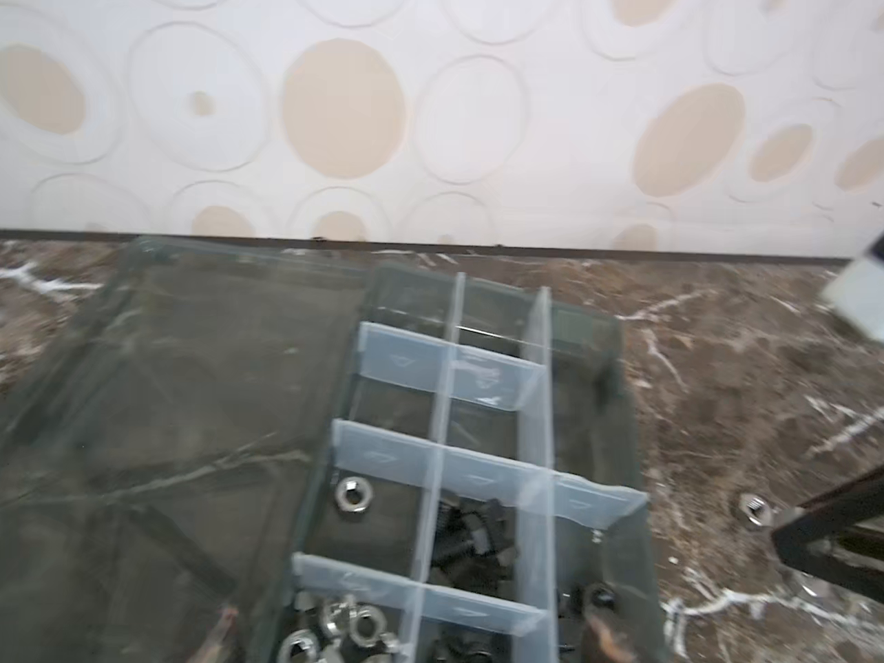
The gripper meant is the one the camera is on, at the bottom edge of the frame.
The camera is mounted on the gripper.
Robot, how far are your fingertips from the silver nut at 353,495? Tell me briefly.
My estimate: 21.0 cm.
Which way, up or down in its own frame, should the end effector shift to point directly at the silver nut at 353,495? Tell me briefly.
Move the gripper down.
